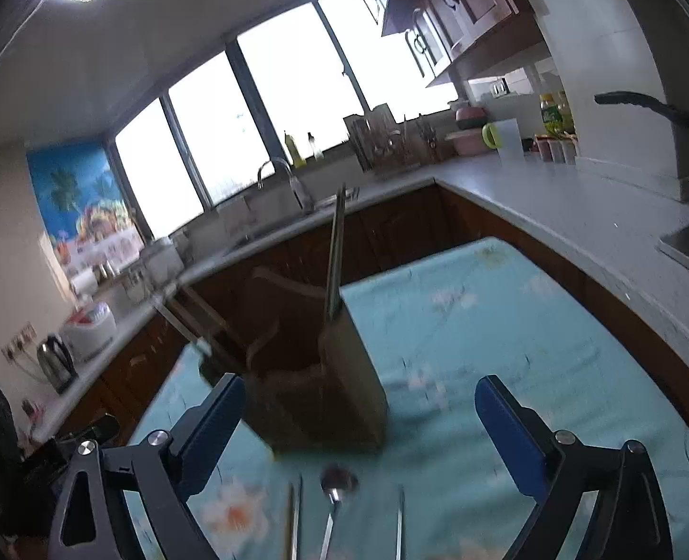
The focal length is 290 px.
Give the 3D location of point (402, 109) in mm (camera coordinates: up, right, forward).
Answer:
(1088, 356, 1607)

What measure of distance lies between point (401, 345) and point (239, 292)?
3.905ft

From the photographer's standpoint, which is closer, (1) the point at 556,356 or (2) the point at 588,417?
(2) the point at 588,417

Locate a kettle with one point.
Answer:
[57, 362]

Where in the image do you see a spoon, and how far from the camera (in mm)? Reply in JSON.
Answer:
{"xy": [337, 485], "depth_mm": 214}

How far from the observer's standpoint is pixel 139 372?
99.9 cm

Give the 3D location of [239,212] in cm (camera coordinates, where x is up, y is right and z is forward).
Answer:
(43.6, -67.3, 176.6)

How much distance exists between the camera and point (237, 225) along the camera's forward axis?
5.905 feet

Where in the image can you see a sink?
(266,230)

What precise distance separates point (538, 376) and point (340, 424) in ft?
0.652

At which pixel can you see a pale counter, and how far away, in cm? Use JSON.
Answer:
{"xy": [567, 204], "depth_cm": 41.1}

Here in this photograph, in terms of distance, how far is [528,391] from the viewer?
0.224 m

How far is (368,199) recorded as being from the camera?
1.185m

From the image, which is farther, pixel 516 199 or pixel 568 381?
pixel 516 199

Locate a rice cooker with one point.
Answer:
[91, 323]

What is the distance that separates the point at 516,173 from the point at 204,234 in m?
1.883

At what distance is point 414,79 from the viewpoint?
1515mm

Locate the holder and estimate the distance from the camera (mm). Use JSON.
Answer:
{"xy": [323, 394], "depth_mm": 218}

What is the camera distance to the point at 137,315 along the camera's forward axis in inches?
49.15

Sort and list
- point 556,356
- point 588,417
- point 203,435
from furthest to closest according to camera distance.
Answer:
point 556,356
point 588,417
point 203,435

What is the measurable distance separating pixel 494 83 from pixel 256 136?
1.502 meters

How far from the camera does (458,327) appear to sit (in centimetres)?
35.4

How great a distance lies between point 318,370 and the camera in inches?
8.20
